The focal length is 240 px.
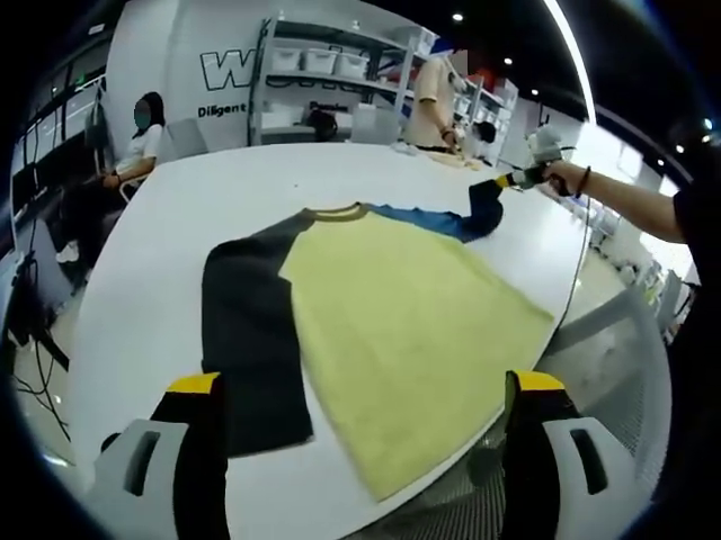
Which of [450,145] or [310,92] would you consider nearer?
[450,145]

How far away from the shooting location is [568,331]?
0.956 feet

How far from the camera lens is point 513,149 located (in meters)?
3.72

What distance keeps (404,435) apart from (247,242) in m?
0.31

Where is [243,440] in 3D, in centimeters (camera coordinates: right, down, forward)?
(-9.9, 13.8, 13.7)

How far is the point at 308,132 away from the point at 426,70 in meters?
1.22

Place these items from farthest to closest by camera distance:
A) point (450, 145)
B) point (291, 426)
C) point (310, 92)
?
1. point (310, 92)
2. point (450, 145)
3. point (291, 426)

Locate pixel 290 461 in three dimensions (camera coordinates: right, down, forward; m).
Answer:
(-0.060, 0.150, 0.135)

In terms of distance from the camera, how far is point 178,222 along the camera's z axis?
0.35m

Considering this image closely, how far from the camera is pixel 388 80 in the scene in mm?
2094

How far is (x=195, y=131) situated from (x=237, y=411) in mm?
2180

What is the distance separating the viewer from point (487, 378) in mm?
221

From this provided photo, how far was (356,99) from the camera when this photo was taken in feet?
8.16

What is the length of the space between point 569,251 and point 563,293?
0.36 meters

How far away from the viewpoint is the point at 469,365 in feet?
0.77

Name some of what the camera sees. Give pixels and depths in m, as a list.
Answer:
- blue sleeve [434,219]: 0.507 m
- garment [411,338]: 0.253 m
- dark sleeve [254,349]: 0.204 m
- white counter [169,225]: 0.340 m

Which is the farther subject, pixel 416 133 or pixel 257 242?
pixel 416 133

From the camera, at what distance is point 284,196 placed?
48.8cm
